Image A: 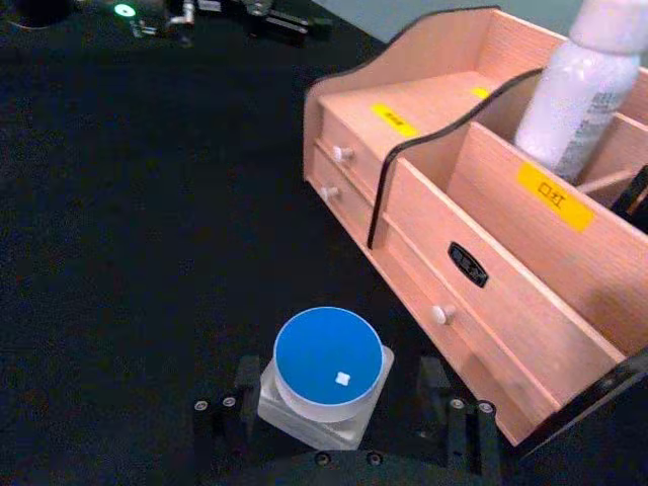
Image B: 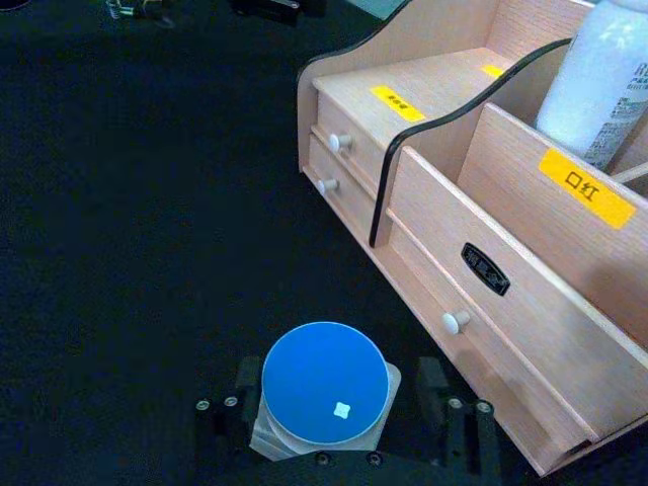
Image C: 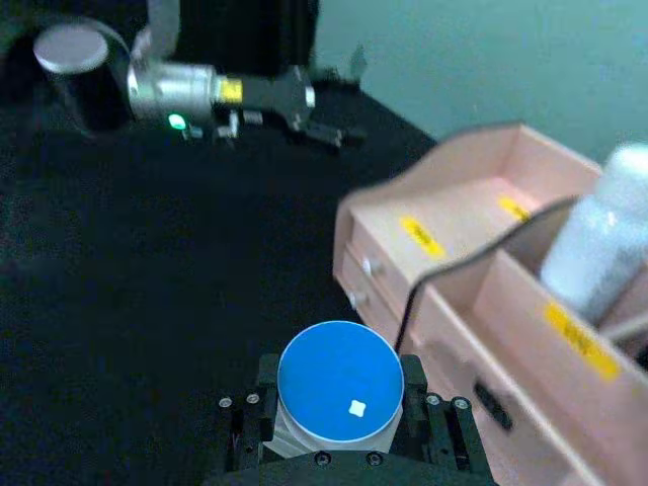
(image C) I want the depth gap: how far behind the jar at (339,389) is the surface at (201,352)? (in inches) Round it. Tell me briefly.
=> 7 inches behind.
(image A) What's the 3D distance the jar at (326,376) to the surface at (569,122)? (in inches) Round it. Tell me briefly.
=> ~7 inches
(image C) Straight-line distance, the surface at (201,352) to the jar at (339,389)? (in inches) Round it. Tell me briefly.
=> Roughly 8 inches.
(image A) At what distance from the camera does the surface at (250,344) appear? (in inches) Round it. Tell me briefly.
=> It's about 10 inches away.
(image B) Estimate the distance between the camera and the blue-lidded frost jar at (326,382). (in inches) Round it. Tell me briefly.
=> 7 inches or so.
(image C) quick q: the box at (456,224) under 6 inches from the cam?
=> no
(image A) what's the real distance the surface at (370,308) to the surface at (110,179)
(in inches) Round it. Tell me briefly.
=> Somewhere around 11 inches.
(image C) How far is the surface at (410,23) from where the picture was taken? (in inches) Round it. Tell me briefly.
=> Its depth is about 26 inches.
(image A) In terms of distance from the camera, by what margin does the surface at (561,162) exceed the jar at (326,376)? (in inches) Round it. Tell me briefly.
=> Looks like 2 inches.
